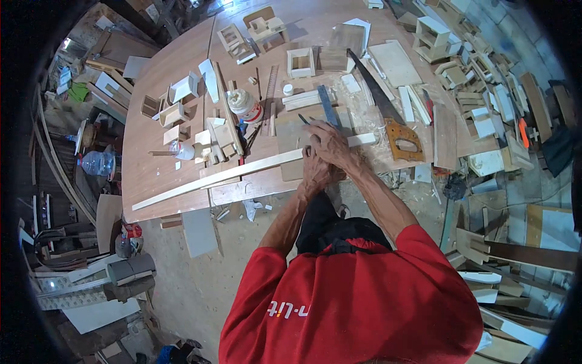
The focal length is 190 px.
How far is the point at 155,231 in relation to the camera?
1.54m

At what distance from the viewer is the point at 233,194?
61.0cm

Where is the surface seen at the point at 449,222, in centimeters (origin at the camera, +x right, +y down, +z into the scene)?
(122.8, 28.0, 116.0)

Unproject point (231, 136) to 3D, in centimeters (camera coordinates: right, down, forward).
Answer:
(-24.3, -18.0, 60.0)

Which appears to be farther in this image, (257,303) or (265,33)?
(265,33)

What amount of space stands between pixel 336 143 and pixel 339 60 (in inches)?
15.04

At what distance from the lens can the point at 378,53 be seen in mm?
534

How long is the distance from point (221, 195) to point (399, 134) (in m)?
0.63

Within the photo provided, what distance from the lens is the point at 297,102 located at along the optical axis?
1.897 ft

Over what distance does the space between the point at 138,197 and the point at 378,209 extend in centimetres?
116.9

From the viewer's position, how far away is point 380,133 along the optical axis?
0.54 metres

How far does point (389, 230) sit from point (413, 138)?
33.3 centimetres

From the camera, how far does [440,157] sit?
0.49 metres

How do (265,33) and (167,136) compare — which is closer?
(265,33)

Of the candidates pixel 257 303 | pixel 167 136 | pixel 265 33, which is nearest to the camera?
pixel 257 303

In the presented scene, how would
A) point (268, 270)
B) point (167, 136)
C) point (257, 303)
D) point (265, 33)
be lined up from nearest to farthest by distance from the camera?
point (257, 303) → point (268, 270) → point (265, 33) → point (167, 136)

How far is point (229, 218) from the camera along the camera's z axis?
144.5 centimetres

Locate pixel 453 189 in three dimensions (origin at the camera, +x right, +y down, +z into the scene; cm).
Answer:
(123.8, 0.7, 113.8)

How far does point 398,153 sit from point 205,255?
1.70 metres

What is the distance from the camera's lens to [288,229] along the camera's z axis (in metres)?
0.42

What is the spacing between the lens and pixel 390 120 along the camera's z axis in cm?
50.8

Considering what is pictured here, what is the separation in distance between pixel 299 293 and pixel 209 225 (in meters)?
1.39
